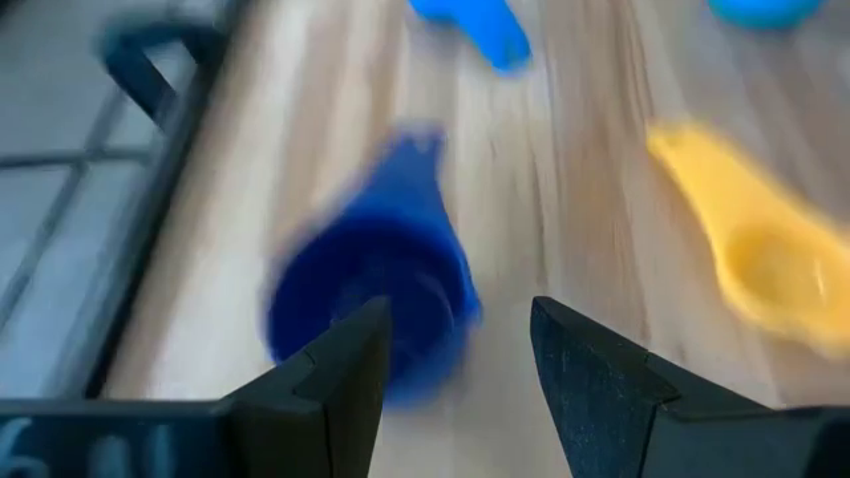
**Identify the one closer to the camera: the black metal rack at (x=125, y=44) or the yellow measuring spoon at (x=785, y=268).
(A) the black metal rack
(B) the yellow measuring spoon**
(B) the yellow measuring spoon

